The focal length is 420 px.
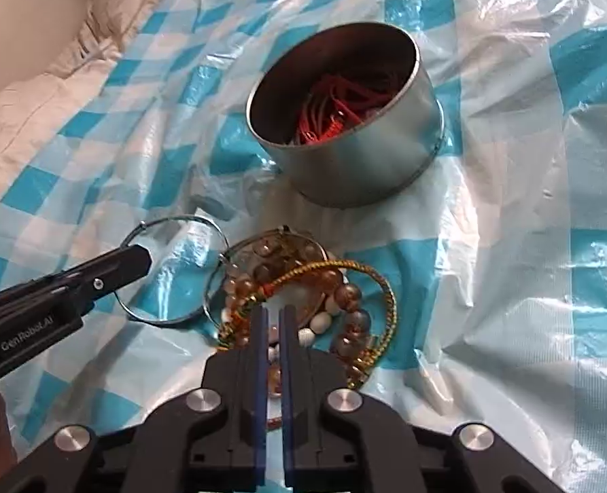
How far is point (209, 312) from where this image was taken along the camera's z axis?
0.211m

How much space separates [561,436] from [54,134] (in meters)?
0.532

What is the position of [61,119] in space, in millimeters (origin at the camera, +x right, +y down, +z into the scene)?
(-302, -156, 442)

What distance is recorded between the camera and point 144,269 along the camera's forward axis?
0.220 metres

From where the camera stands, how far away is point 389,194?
20.6 centimetres

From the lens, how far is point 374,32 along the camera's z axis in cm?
21.2

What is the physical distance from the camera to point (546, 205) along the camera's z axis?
14.5cm

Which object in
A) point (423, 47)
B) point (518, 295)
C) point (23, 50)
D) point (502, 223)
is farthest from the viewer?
point (23, 50)

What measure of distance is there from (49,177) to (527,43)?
1.465 feet

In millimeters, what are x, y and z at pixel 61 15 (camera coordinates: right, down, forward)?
(-546, -520, 727)

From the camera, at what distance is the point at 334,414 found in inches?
3.05

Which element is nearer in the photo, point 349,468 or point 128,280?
point 349,468

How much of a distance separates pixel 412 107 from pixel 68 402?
24.8 centimetres

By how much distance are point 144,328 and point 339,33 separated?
0.198 m

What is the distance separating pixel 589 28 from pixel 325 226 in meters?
0.180

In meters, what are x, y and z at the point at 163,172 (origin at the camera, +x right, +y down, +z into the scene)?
(-0.121, -0.064, 0.344)

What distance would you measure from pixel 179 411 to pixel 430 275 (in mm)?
114

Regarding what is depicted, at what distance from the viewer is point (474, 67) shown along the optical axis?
206mm

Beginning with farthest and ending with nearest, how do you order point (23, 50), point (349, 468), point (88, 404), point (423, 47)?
point (23, 50), point (423, 47), point (88, 404), point (349, 468)

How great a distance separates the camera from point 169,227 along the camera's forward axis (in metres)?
0.301

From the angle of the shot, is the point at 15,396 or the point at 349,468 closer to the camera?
the point at 349,468

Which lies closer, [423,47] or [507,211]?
[507,211]

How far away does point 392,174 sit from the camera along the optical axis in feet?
0.646
